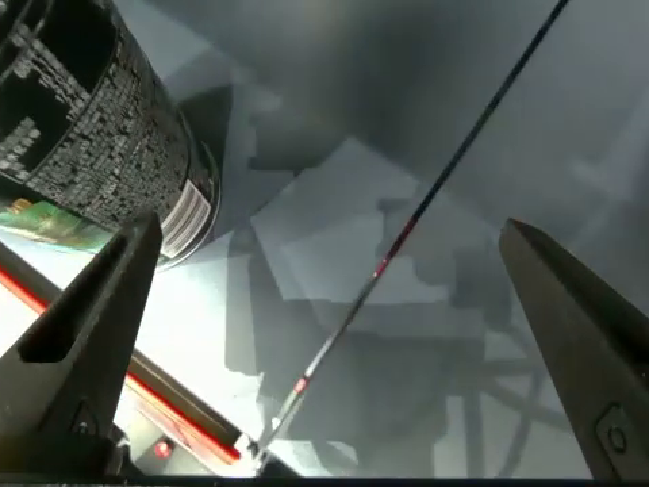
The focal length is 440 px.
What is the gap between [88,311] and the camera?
87 mm

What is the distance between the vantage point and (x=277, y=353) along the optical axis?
0.543 ft

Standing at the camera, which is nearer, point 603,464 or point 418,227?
point 603,464

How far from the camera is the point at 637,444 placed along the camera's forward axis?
0.247 feet

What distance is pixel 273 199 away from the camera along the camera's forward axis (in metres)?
0.18

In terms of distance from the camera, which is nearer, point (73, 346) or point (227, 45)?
point (73, 346)

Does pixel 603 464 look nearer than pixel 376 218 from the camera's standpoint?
Yes

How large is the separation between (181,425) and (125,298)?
0.285 ft

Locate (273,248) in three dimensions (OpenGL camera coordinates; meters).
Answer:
(-0.020, -0.002, -0.174)

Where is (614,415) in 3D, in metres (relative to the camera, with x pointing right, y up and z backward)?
(0.051, -0.031, -0.081)

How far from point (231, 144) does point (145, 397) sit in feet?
0.34

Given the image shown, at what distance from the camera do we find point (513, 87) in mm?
192

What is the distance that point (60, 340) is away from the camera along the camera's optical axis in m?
0.08

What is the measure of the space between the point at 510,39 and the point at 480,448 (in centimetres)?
16.8

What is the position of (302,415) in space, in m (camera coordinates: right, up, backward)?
(-0.008, -0.062, -0.161)

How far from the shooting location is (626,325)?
86mm

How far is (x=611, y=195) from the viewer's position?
0.597ft

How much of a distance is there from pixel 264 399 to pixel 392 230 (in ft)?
0.27

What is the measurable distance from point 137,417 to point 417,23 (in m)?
0.20

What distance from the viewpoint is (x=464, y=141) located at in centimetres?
18.7
